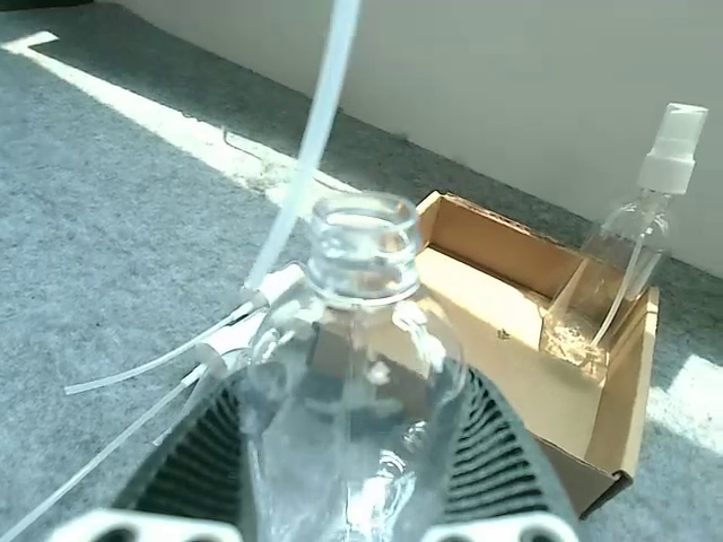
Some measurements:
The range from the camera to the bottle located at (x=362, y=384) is 100 mm.
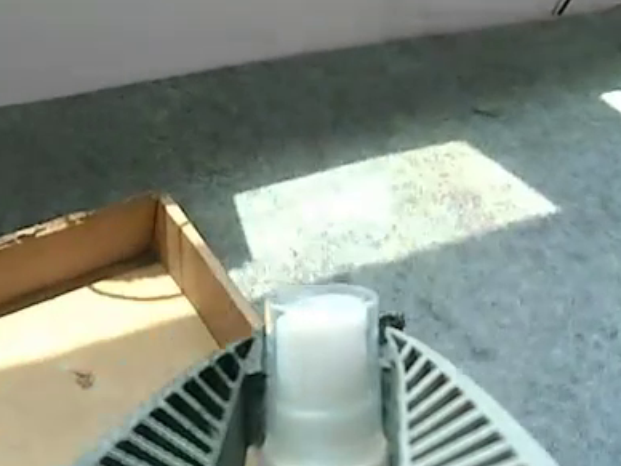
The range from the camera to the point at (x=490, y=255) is 425 mm.
